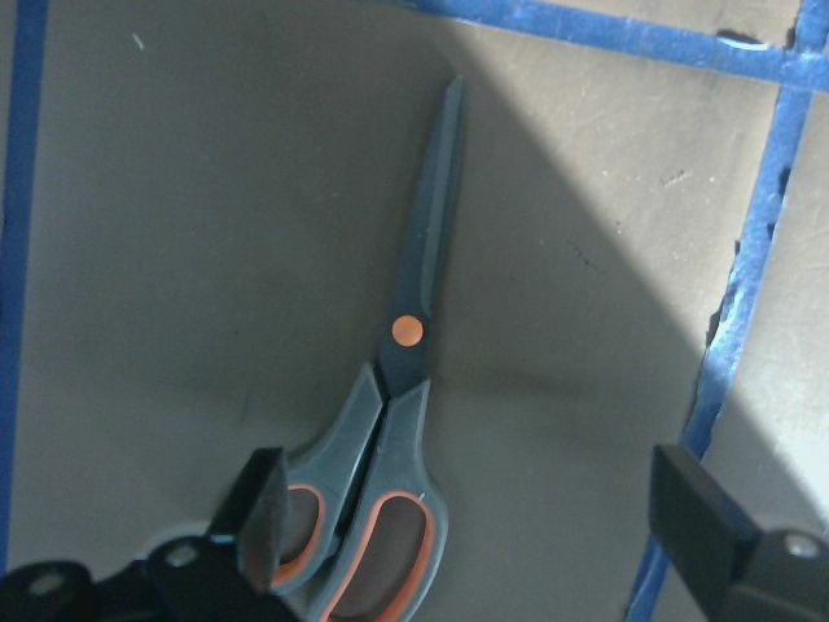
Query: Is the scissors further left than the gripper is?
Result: yes
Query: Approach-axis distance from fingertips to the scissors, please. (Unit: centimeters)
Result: about 4 centimetres
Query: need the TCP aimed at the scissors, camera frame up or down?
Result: down
